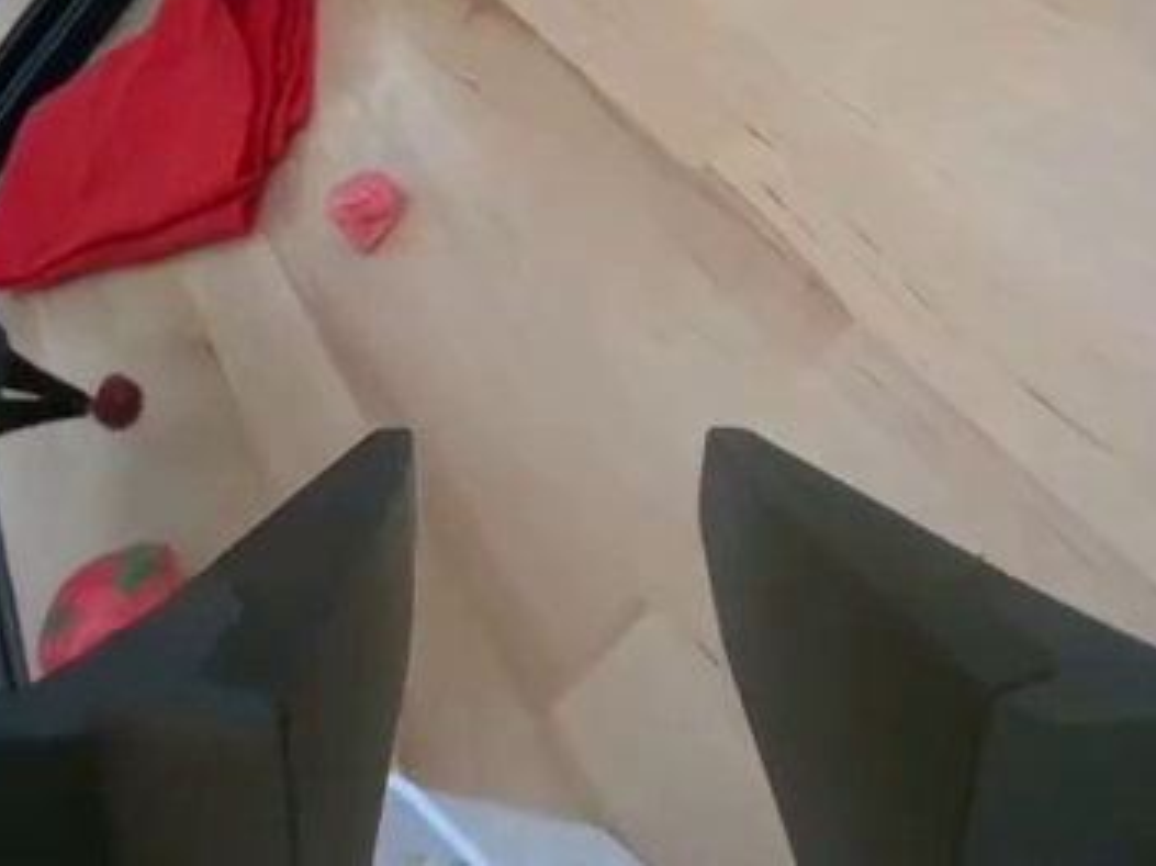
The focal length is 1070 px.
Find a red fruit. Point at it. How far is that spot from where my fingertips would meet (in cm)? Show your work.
Where the fingertips would meet: at (578, 465), depth ≈ 10.9 cm
Red fruit: at (120, 587), depth ≈ 36.5 cm
Ahead = object depth − fingertip depth = 36.5 − 10.9 = 25.6 cm
Right of the fingertips ≈ -13.2 cm
Down from the fingertips ≈ 8.6 cm
Straight-line distance = √(ahead² + right² + down²) = √(25.6² + (-13.2)² + 8.6²) = 30.1 cm
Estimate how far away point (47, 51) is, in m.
0.628
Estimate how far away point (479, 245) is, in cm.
37.7
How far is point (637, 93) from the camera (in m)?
0.359
